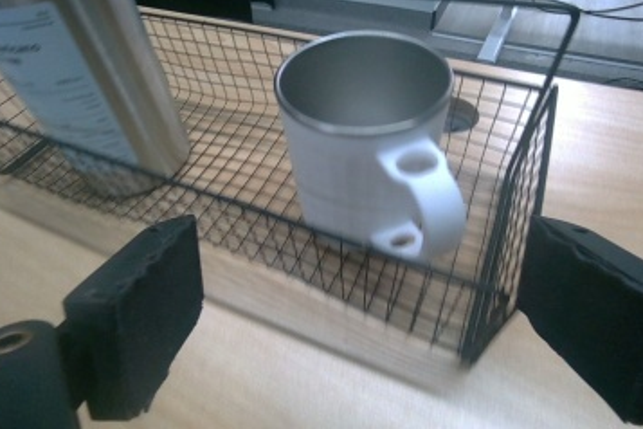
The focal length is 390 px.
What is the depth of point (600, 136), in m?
0.298
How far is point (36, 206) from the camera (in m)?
0.291
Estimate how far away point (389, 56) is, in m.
0.210
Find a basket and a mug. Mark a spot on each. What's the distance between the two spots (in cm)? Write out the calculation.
Basket: at (443, 298), depth ≈ 22.2 cm
Mug: at (364, 83), depth ≈ 21.9 cm
Gap in the image plane ≈ 12.9 cm
Depth gap = 22.2 - 21.9 = 0.3 cm
Distance = sqrt(gap in the image plane^2 + depth gap^2) = sqrt(12.9^2 + 0.3^2) = 12.9 cm
